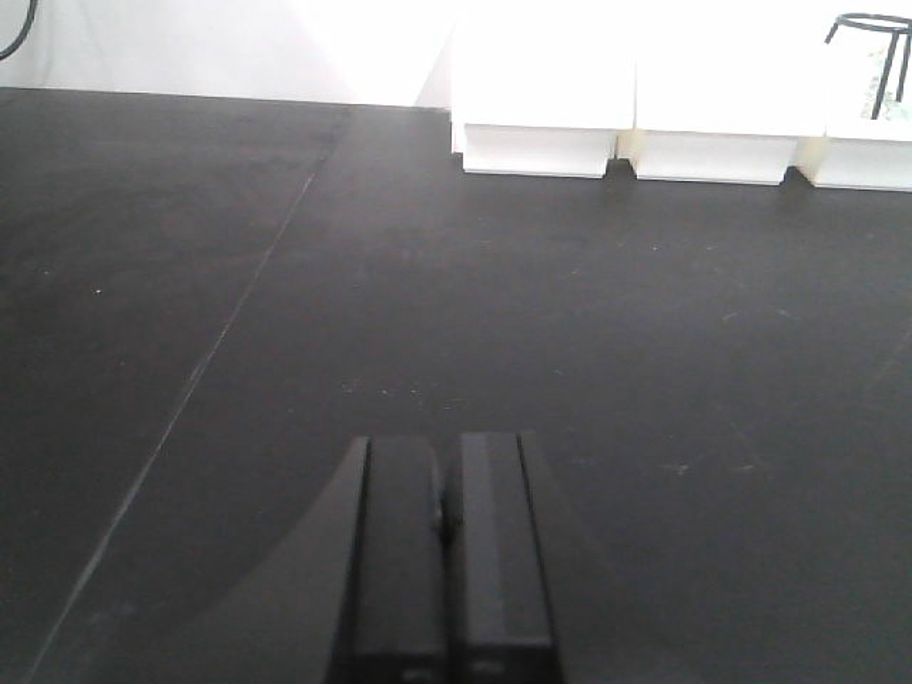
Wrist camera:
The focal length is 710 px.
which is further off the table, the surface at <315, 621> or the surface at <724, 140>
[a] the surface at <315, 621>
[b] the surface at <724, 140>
a
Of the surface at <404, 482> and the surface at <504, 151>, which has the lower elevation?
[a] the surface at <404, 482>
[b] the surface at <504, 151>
b
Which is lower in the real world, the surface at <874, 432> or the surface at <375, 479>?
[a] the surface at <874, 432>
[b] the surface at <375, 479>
a
